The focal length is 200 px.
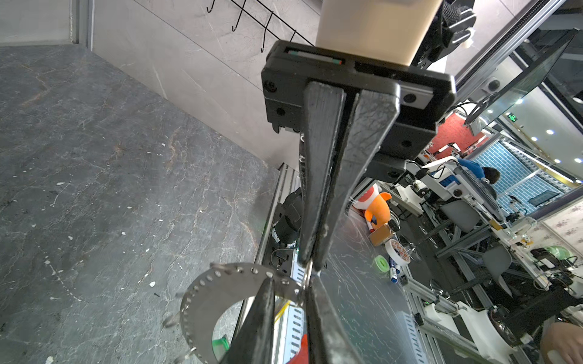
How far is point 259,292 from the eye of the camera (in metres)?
0.080

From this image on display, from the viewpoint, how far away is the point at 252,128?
0.737 m

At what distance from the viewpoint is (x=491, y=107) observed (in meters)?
0.467

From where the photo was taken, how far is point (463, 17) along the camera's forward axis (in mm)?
184

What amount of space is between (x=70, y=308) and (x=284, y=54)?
386 mm

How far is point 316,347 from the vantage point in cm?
6.1

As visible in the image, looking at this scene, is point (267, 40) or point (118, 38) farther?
point (118, 38)

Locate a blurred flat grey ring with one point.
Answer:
(205,302)

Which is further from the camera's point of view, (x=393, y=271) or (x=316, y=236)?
(x=393, y=271)

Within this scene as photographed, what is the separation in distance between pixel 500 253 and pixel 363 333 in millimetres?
2562

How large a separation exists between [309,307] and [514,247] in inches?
130.42

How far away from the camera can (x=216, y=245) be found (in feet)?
1.385

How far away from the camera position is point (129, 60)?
26.36 inches

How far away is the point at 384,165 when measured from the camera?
5.41 inches

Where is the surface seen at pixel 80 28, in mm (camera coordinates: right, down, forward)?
(-634, -402, 609)

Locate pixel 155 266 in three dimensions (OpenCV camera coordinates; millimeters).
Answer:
(-226, 147, 339)

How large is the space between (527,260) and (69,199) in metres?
3.599

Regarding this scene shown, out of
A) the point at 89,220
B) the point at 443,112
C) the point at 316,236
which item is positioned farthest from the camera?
the point at 89,220
